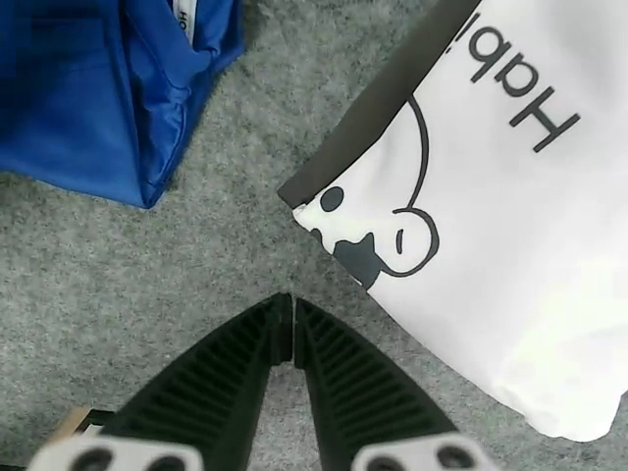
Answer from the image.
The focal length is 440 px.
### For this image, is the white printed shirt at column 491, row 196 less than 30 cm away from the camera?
Yes

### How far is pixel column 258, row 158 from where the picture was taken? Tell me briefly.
Approximately 22.4 cm.

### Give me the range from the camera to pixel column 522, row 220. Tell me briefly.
Roughly 17.1 cm.

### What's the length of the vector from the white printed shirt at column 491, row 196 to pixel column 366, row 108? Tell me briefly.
Best guess: 6.0 cm.

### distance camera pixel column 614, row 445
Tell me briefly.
The camera is 29.2 cm from pixel column 614, row 445.

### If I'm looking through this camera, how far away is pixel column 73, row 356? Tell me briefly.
Depth: 25.8 cm.

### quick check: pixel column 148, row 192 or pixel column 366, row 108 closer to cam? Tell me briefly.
That's pixel column 366, row 108.

